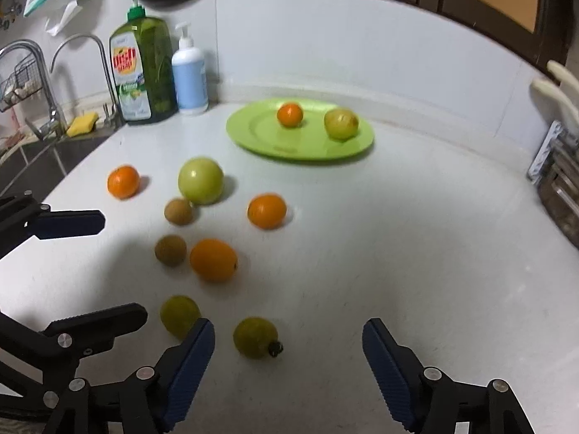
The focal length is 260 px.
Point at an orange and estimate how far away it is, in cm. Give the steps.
Location: (213, 260)
Endpoints: (197, 243), (230, 277)
Span in pixels = sqrt((230 - 197)^2 + (277 - 243)^2) = 47 px
Physical span ≈ 3.6 cm
Depth = focal length * physical span / span in pixels = 260 * 3.6 / 47 = 19.9 cm
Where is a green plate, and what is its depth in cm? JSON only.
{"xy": [253, 126], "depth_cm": 36.0}
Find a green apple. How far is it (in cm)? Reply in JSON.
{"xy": [200, 177], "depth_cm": 22.9}
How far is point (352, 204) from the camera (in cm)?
26.7
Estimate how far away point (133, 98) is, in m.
0.349
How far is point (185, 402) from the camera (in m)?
0.073
